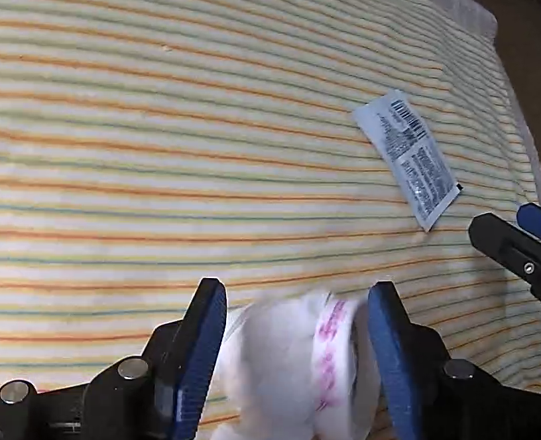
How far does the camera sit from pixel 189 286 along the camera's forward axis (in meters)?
0.153

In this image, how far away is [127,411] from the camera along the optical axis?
0.222 feet

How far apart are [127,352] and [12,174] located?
0.077 m

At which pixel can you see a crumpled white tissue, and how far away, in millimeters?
(294, 398), 140 millimeters

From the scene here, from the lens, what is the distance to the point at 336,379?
0.442ft

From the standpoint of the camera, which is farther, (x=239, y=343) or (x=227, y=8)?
(x=227, y=8)

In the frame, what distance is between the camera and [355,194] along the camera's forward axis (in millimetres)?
204

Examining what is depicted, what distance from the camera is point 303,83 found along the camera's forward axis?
206mm

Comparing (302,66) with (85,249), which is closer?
(85,249)

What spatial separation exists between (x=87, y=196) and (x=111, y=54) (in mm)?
64

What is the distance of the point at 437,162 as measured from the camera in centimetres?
24.0

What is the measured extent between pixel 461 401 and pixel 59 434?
81mm

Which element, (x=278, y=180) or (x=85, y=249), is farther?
(x=278, y=180)

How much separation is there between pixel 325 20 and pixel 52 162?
0.179m

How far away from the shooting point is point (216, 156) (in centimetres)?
17.2

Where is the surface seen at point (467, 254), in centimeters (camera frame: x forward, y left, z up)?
(24.0, -12.5, -2.4)

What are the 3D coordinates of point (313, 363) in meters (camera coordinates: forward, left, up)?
(0.139, -0.015, -0.051)

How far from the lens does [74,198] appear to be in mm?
139
